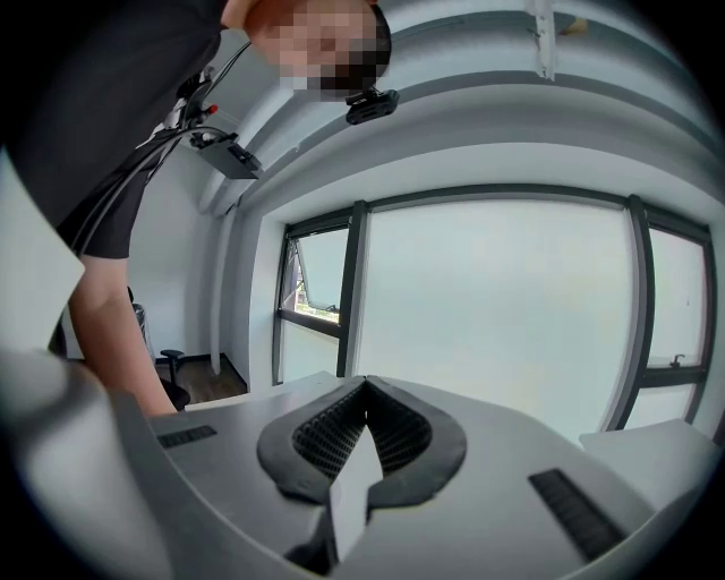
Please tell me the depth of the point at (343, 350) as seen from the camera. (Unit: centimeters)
I'd say 103.9 cm.

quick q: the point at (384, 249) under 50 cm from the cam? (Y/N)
N

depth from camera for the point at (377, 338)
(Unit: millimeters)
It's about 1016 mm away.

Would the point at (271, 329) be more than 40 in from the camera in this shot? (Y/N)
Y

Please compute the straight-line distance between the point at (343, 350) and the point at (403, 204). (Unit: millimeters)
Roughly 952 mm in a straight line.

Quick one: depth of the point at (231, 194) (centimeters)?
Maybe 117.5 cm.

